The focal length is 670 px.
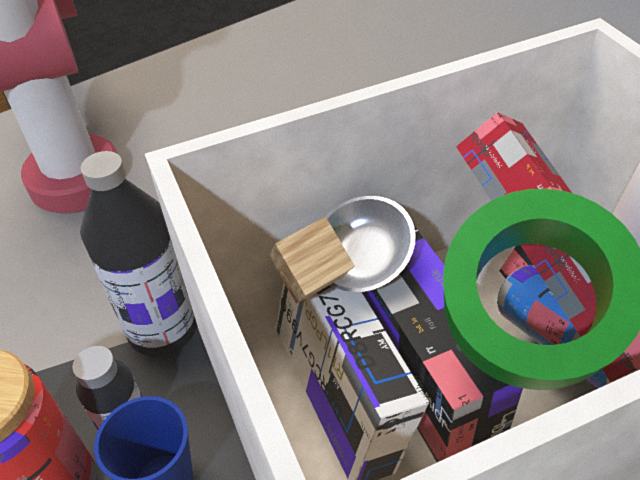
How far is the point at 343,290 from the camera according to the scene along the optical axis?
523 millimetres

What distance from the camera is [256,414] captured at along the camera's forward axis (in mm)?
339

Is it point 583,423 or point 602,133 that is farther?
point 602,133

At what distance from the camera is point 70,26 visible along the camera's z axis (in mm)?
2765

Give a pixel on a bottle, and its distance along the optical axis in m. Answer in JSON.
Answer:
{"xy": [135, 259], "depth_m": 0.530}

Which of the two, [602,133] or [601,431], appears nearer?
[601,431]

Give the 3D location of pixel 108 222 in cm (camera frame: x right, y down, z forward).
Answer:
(-16.1, -1.3, 51.3)

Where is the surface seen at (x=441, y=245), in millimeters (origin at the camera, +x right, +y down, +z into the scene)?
(125, 6, 691)

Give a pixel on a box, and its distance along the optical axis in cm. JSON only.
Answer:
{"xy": [352, 379], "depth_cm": 48.9}

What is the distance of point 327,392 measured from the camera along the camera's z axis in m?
0.54

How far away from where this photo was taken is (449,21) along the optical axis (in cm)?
100.9

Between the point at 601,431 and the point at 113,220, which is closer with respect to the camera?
the point at 601,431

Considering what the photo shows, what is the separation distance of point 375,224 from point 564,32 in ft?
0.74

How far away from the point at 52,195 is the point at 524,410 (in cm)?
53.4

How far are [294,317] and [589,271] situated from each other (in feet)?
0.81

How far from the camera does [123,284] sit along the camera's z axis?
1.800ft

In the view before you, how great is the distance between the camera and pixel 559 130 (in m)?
0.64

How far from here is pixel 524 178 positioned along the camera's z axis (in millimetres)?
466

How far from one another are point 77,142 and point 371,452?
1.535ft
